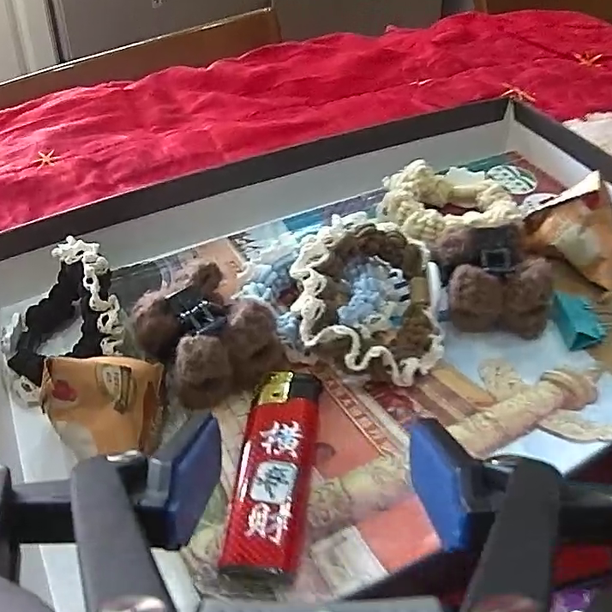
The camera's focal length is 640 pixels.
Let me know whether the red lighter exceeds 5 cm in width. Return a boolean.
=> false
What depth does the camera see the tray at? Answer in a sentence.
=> I'd estimate 19.5 cm.
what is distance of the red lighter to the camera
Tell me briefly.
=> Around 18.3 cm.
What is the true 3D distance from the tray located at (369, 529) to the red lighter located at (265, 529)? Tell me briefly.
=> Straight line: 3.5 cm.
